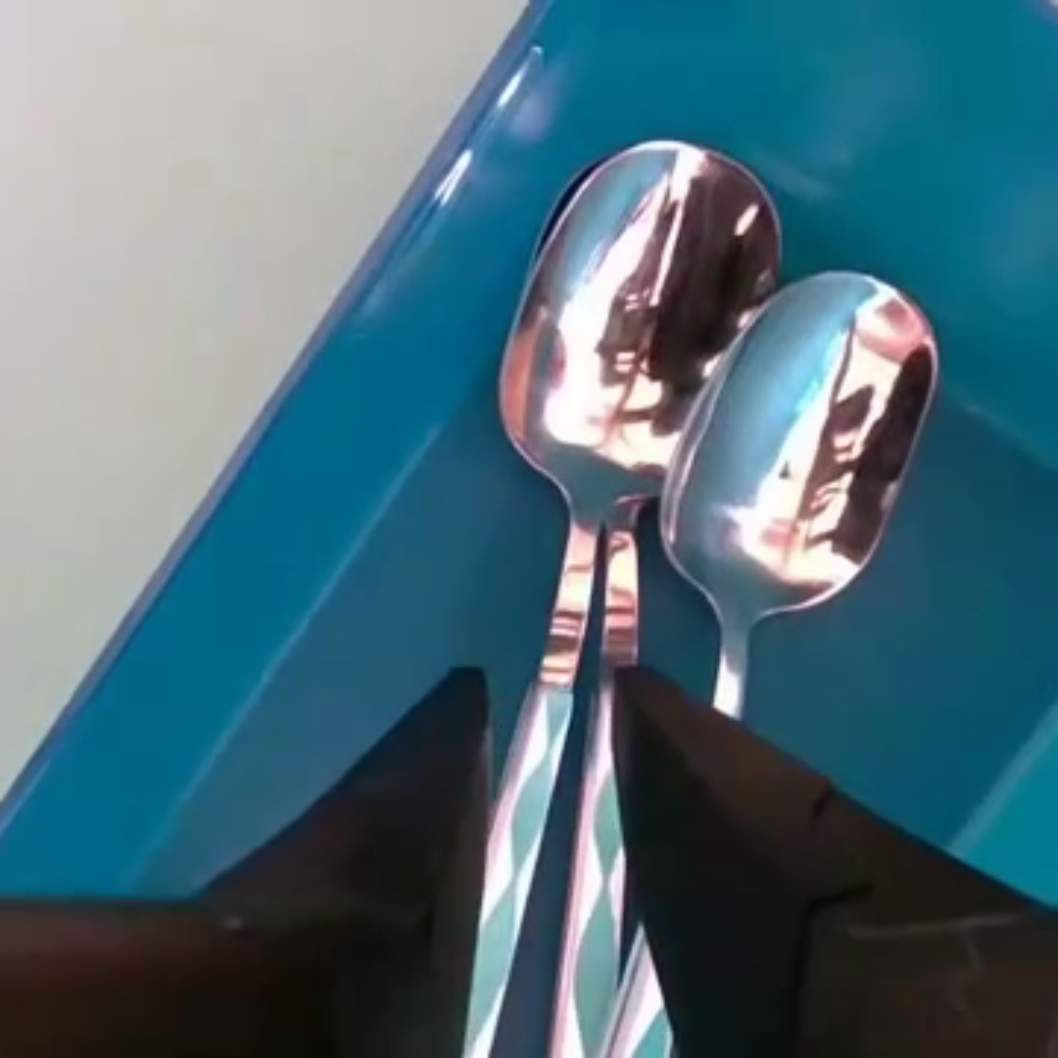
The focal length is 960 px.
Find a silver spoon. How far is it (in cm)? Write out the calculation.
Location: (812, 407)
Endpoints: (720, 648), (861, 277)
Span in the image = √((861 - 720)² + (648 - 277)²) = 397 px
Actual span ≈ 5.6 cm
Distance from the camera = focal length · actual span / span in the image = 960 · 5.6 / 397 = 13.5 cm
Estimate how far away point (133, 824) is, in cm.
15.3
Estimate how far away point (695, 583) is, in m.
0.14
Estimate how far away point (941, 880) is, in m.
0.06
